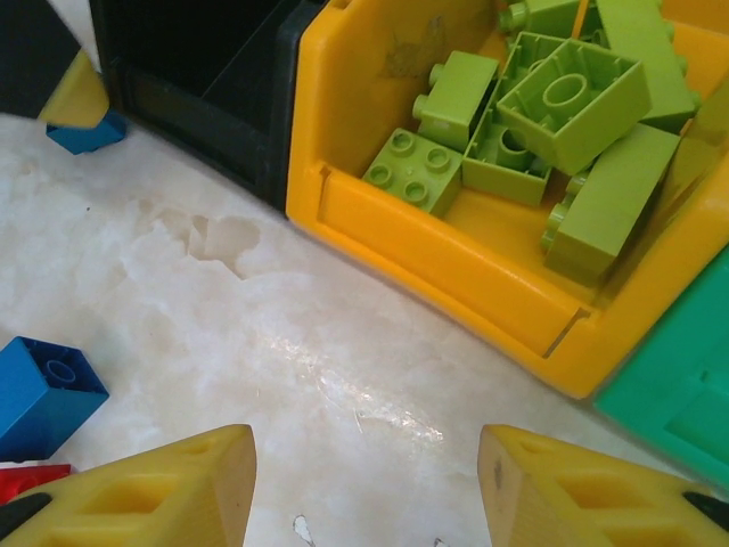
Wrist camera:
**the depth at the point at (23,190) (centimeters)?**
25.9

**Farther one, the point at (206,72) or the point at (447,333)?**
point at (206,72)

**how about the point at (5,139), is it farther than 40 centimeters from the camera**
no

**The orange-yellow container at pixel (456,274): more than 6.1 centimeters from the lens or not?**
yes

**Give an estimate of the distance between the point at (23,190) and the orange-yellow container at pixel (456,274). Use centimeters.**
26.2

